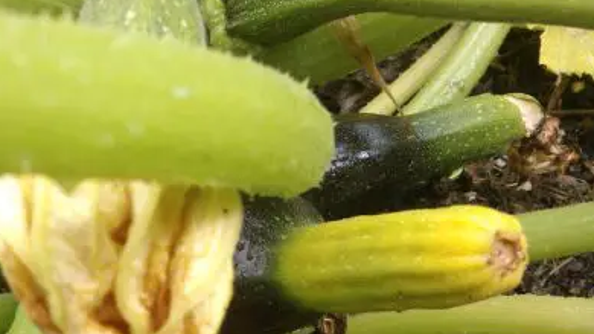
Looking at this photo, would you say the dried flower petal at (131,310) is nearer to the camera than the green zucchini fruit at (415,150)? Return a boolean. true
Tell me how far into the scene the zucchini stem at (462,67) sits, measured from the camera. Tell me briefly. It's roughly 29.9 inches from the lens.
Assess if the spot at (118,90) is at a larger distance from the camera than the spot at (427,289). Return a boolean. false
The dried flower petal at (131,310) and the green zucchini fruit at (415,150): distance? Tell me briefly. Around 8.7 inches, point to point.
